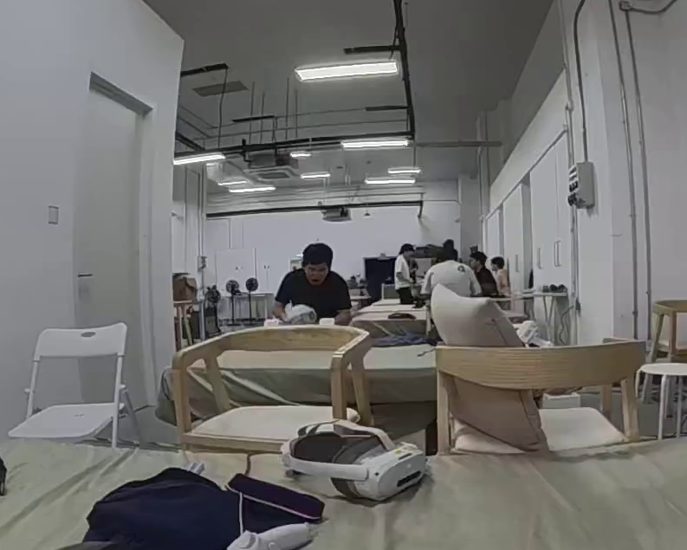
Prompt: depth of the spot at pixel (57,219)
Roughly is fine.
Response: 2.58 m.

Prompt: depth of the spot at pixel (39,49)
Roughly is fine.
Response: 2.28 m.

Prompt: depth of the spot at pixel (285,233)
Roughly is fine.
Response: 7.37 m.

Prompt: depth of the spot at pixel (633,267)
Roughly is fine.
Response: 3.32 m.

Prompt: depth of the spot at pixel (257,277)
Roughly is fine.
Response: 7.36 m.

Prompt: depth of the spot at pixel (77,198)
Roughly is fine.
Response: 2.86 m.

